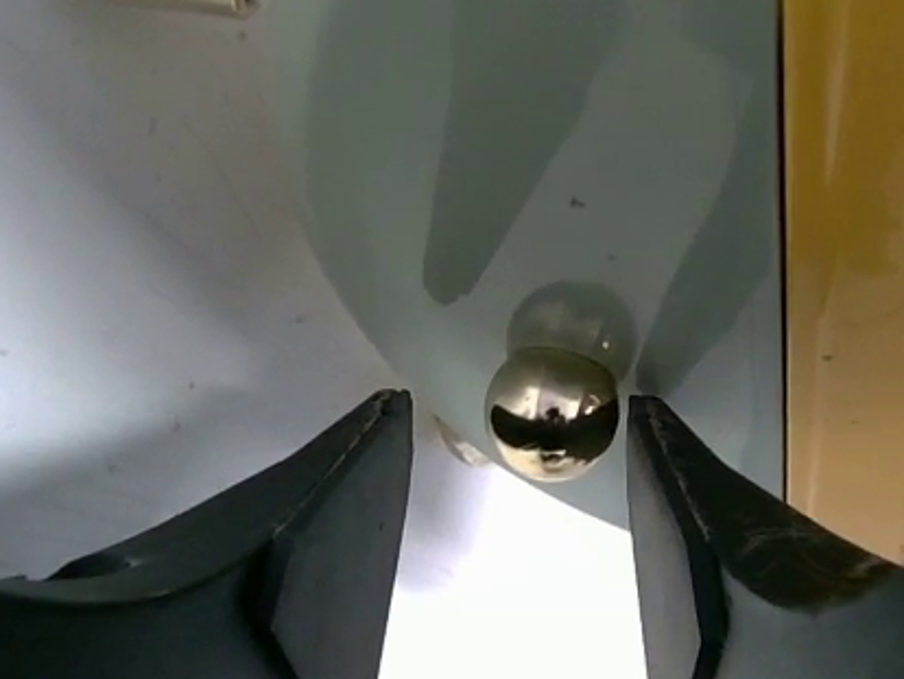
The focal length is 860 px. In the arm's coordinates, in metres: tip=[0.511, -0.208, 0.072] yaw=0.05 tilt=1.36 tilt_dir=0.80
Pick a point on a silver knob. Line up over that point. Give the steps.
Silver knob: pixel (551, 400)
Spot straight below the gripper: (516, 412)
Error right in the image ~ -0.017 m, after correcting for the viewing angle (in raw pixels, the point is right of the landing spot)
Error up in the image ~ 0.008 m
Image right, in the arm's axes = (cos(yaw), sin(yaw)) = (cos(0.05), sin(0.05)) = (0.999, 0.050)
Image up, in the arm's axes = (-sin(yaw), cos(yaw)) = (-0.050, 0.999)
Move = error right * image right + error up * image up = -0.017 * (0.999, 0.050) + 0.008 * (-0.050, 0.999) = (-0.017, 0.007) m
Goal = tip + move = (0.511, -0.208) + (-0.017, 0.007) = (0.494, -0.201) m
Length of the move = sqrt((-0.017)**2 + 0.007**2) = 0.018 m
Already lined up (within 0.02 m)? 0.018 < 0.02, so yes
